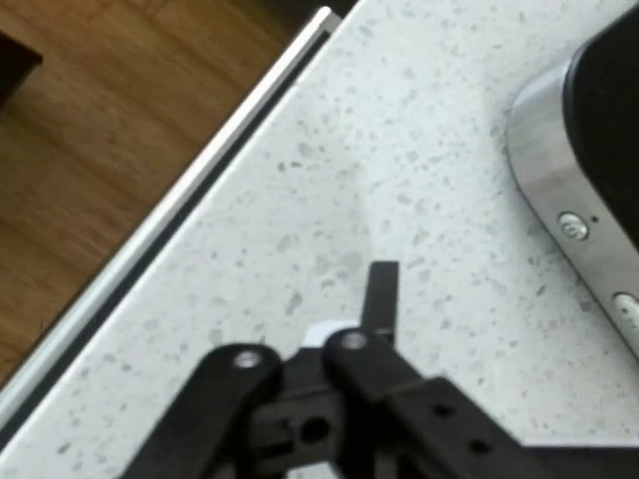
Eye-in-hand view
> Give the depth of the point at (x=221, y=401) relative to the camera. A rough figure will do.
Depth: 4 inches.
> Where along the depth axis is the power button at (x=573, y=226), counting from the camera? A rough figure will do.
The power button at (x=573, y=226) sits about 7 inches away.
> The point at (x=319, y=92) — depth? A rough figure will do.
7 inches or so.
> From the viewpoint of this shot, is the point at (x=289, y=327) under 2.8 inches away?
nope
